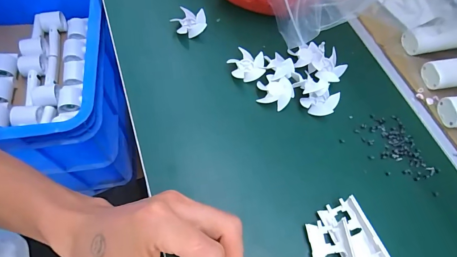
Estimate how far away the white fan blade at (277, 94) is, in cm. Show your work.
Edge pixels: (257, 87), (292, 87)
Physical span ≈ 3.8 cm
Apparent span = 292 − 257 = 35 px
Focal length ≈ 290 px
Depth = focal length × physical span / apparent span = 290 × 3.8 / 35 = 31.5 cm
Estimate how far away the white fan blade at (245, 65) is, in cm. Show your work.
Edge pixels: (226, 62), (264, 62)
Physical span ≈ 4.3 cm
Apparent span = 264 − 226 = 38 px
Depth = focal length × physical span / apparent span = 290 × 4.3 / 38 = 32.8 cm
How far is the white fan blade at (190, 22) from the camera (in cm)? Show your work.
Edge pixels: (169, 21), (206, 21)
Physical span ≈ 4.5 cm
Apparent span = 206 − 169 = 37 px
Depth = focal length × physical span / apparent span = 290 × 4.5 / 37 = 35.3 cm
